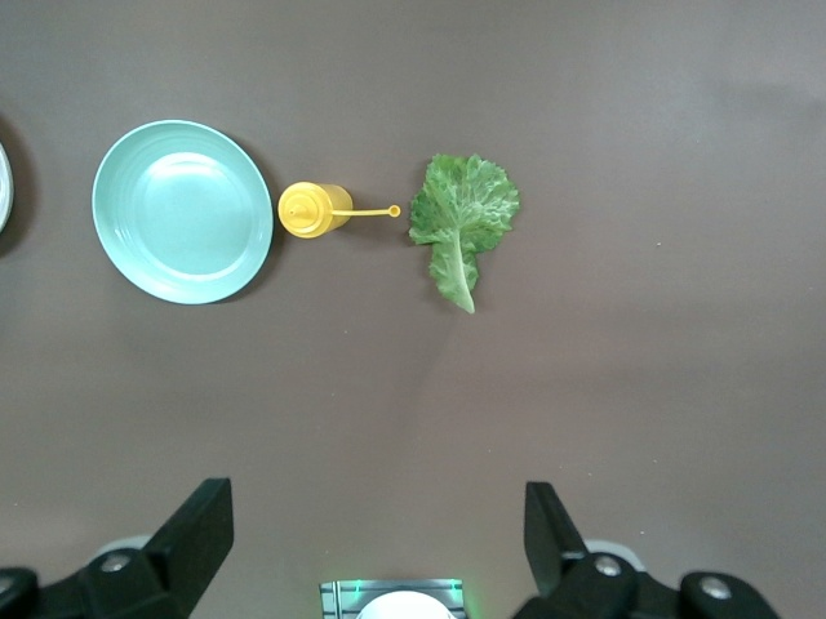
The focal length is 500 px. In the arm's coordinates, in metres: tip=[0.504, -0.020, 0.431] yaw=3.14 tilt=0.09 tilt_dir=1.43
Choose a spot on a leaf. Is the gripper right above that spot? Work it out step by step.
Leaf: pixel (466, 203)
Spot straight below the gripper: (408, 286)
Error right in the picture ~ 0.066 m
Error up in the picture ~ 0.094 m
Picture right, in the arm's axes = (cos(yaw), sin(yaw)) = (cos(3.14), sin(3.14)) = (-1.000, 0.002)
Picture up, in the arm's axes = (-sin(yaw), cos(yaw)) = (-0.002, -1.000)
Move = error right * picture right + error up * picture up = 0.066 * (-1.000, 0.002) + 0.094 * (-0.002, -1.000) = (-0.066, -0.094) m
Goal = tip + move = (0.504, -0.020) + (-0.066, -0.094) = (0.438, -0.114) m
Distance to move = sqrt((-0.066)**2 + (-0.094)**2) = 0.115 m
Lined up (within 0.02 m)? 0.115 >= 0.02, so no
